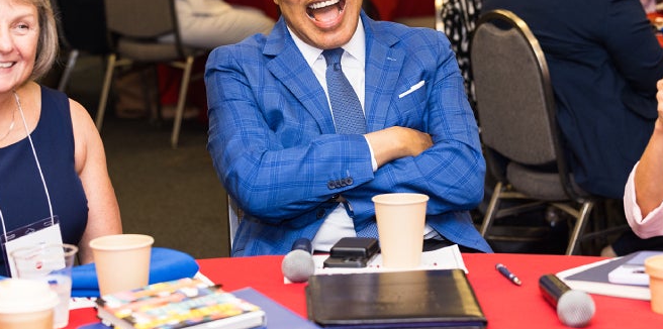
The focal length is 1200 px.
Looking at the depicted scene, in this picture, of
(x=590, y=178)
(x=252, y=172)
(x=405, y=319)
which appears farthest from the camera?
(x=590, y=178)

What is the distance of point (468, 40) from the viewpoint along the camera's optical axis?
15.6 ft

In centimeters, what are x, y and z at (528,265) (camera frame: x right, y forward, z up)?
(34, 207, -18)

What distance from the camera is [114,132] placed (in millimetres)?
7297

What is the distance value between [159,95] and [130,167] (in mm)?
1150

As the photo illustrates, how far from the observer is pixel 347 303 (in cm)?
182

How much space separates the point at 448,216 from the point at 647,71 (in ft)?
4.99

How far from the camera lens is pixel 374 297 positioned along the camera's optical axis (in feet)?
6.06

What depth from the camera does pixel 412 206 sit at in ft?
6.61

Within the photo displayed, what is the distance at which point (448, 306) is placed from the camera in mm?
1796

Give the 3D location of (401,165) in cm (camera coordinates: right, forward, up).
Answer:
(15, 254, 0)

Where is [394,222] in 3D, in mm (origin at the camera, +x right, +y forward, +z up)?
(107, 2021, -98)

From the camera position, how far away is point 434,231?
8.35 feet

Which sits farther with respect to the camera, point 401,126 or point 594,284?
point 401,126

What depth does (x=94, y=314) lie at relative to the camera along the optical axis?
190 cm

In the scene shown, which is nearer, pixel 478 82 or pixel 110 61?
pixel 478 82

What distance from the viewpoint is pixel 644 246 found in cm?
363

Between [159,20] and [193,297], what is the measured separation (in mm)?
4993

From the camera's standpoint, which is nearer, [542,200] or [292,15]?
[292,15]

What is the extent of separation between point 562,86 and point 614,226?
64 centimetres

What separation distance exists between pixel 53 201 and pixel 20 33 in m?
0.35

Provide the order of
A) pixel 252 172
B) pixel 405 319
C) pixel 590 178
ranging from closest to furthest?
1. pixel 405 319
2. pixel 252 172
3. pixel 590 178

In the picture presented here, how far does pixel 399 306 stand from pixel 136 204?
3.96m
